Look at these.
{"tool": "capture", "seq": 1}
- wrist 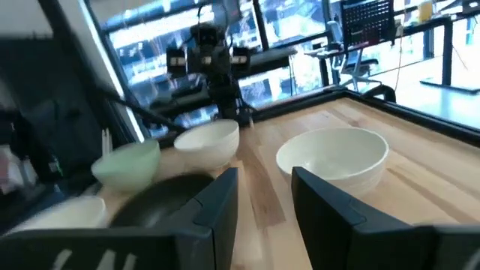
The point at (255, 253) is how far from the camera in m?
I'd estimate 0.307 m.
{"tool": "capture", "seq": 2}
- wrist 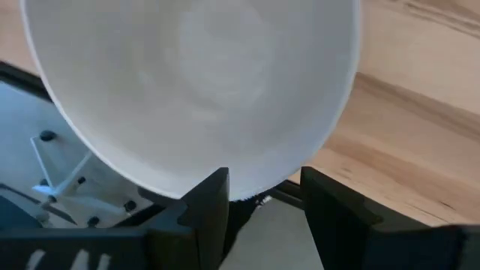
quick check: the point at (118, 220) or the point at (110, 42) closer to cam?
The point at (110, 42) is closer.
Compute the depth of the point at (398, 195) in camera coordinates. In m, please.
Roughly 0.182 m.
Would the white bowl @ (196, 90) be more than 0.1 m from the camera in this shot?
yes
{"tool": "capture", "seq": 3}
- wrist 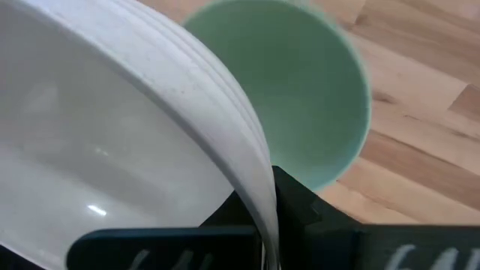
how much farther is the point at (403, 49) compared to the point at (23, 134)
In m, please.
Approximately 0.150 m.
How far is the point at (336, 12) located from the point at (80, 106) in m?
About 0.271 m.
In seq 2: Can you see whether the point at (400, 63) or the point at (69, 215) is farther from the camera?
The point at (69, 215), I'd say.
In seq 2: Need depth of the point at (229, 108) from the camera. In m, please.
Its depth is about 0.182 m.
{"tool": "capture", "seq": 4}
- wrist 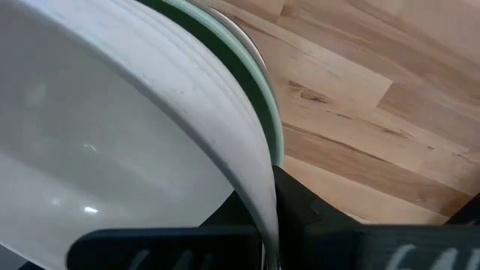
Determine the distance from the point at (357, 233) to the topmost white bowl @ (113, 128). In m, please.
Around 0.128 m, point to point.
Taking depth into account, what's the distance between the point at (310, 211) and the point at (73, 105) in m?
The distance is about 0.123 m.
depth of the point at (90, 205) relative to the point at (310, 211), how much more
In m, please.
Roughly 0.078 m farther from the camera.
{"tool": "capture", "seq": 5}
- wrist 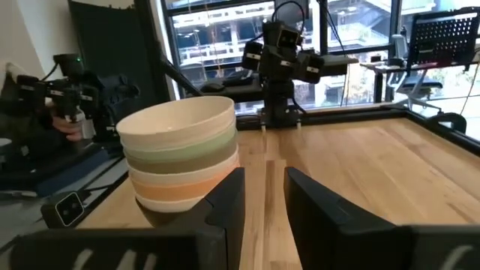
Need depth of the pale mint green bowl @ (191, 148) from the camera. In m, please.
The depth is 0.263 m.
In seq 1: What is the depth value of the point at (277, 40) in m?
Roughly 3.606 m from the viewpoint.
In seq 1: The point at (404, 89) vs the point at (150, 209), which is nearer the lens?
The point at (150, 209) is closest.
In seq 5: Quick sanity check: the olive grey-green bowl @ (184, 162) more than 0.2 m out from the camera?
yes
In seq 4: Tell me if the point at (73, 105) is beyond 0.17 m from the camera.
no
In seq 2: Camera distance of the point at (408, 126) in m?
It's 0.162 m away.
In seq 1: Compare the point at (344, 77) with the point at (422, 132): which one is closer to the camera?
It looks like the point at (422, 132) is nearer.
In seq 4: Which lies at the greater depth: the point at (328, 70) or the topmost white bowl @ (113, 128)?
The point at (328, 70), by depth.
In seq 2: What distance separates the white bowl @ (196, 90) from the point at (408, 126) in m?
Straight line: 0.150 m.
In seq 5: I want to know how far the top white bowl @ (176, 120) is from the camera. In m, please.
The depth is 0.373 m.
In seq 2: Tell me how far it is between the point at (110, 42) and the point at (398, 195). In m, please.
approx 0.224 m
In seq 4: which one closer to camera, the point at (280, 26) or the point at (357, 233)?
The point at (357, 233) is the nearer one.
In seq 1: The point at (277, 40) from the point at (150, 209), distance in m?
Approximately 3.633 m.
